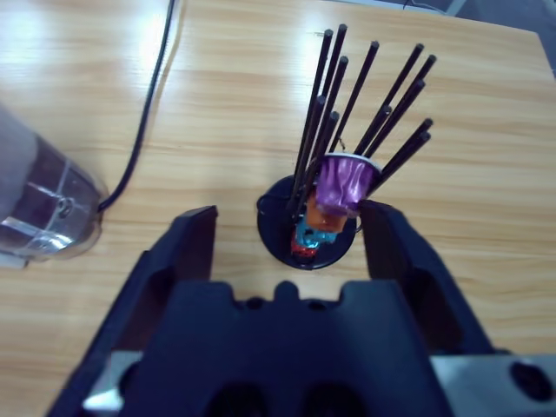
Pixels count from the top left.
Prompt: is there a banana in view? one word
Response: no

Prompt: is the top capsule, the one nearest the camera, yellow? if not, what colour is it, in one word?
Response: purple

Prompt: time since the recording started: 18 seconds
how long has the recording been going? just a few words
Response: 18 seconds

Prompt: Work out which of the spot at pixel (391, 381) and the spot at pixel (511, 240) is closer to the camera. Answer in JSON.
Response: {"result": "spot at pixel (391, 381)"}

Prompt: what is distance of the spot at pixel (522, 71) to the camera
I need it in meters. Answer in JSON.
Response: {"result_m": 0.382}

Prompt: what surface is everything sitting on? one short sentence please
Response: it's all on a light wooden table.

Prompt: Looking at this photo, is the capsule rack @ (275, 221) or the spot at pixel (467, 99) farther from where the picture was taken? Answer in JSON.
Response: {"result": "spot at pixel (467, 99)"}

